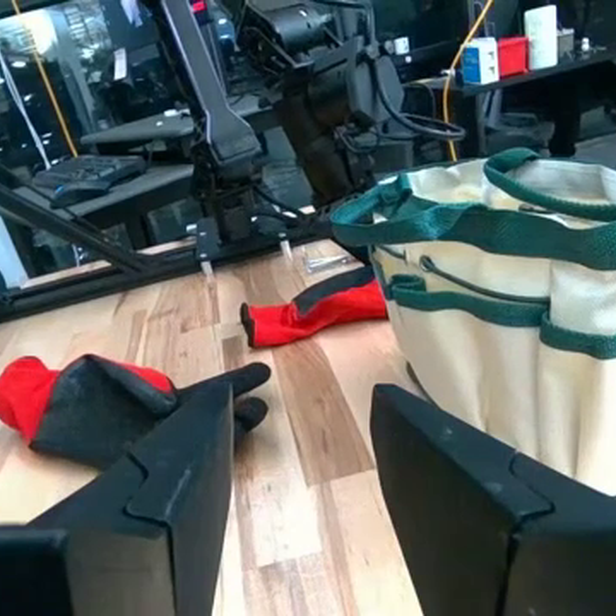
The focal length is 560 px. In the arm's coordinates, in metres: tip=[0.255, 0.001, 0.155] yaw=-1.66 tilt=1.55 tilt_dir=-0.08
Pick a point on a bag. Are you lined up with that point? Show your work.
Bag: pixel (546, 257)
Where the gripper would land if it went straight down: below the image
Error right in the image ≈ 0.099 m
Error up in the image ≈ 0.114 m
Image right, in the arm's axes = (cos(yaw), sin(yaw)) = (cos(-1.66), sin(-1.66)) = (-0.089, -0.996)
Image up, in the arm's axes = (-sin(yaw), cos(yaw)) = (0.996, -0.089)
Move = error right × image right + error up × image up = 0.099 × (-0.089, -0.996) + 0.114 × (0.996, -0.089) = (0.105, -0.109) m
Goal = tip + move = (0.255, 0.001) + (0.105, -0.109) = (0.360, -0.108) m
Length of the move = √(0.105² + (-0.109)²) = 0.151 m
Lined up (within 0.02 m)? 0.151 ≥ 0.02, so no
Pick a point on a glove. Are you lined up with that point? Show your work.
Glove: pixel (82, 409)
Where the gripper would land if it went straight down: below the image
Error right in the image ≈ -0.183 m
Error up in the image ≈ 0.271 m
Image right, in the arm's axes = (cos(yaw), sin(yaw)) = (cos(-1.66), sin(-1.66)) = (-0.089, -0.996)
Image up, in the arm's axes = (-sin(yaw), cos(yaw)) = (0.996, -0.089)
Move = error right × image right + error up × image up = -0.183 × (-0.089, -0.996) + 0.271 × (0.996, -0.089) = (0.286, 0.158) m
Goal = tip + move = (0.255, 0.001) + (0.286, 0.158) = (0.541, 0.159) m
Length of the move = √(0.286² + 0.158²) = 0.327 m
Lined up (within 0.02 m)? 0.327 ≥ 0.02, so no
